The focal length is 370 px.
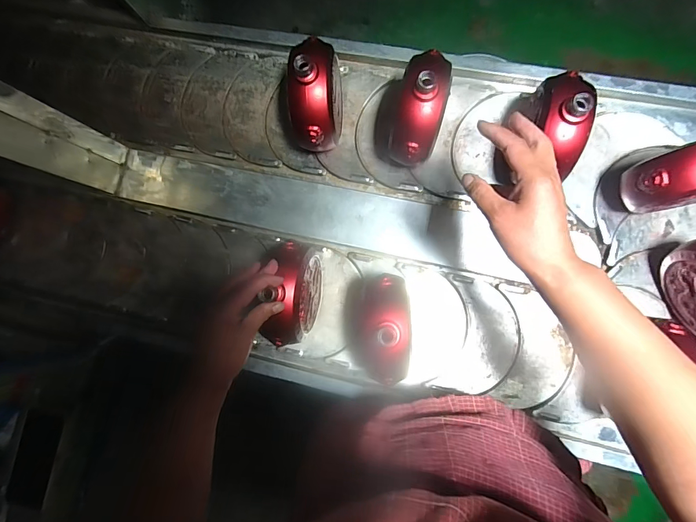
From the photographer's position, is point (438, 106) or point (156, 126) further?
point (156, 126)

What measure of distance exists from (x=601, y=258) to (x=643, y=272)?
0.202ft

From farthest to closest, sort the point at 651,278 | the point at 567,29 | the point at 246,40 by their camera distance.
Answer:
1. the point at 567,29
2. the point at 246,40
3. the point at 651,278

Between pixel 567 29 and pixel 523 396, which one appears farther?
pixel 567 29

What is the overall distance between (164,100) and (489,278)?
605mm

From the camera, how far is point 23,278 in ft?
2.13

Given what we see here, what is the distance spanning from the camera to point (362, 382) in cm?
57.2

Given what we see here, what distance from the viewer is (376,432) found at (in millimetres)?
391

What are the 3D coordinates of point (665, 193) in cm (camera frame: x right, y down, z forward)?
(38.0, -8.1, 44.8)

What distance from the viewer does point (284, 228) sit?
23.36 inches

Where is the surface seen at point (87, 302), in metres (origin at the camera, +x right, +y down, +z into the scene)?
(-0.435, 0.069, 0.625)

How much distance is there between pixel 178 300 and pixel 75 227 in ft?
0.71

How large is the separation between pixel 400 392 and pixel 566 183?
39.8 cm

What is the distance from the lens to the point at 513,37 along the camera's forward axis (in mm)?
1306

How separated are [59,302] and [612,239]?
901 mm

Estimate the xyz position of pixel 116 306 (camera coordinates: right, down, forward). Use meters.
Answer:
(-0.385, 0.075, 0.621)

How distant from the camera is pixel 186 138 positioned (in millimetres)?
631

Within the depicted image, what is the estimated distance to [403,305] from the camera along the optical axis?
1.555 feet

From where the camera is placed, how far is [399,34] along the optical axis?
1348 millimetres

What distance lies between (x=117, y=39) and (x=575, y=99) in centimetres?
72.2

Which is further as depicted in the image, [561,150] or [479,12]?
[479,12]

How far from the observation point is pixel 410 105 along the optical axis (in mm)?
455

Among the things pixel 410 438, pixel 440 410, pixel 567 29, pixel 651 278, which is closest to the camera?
pixel 410 438
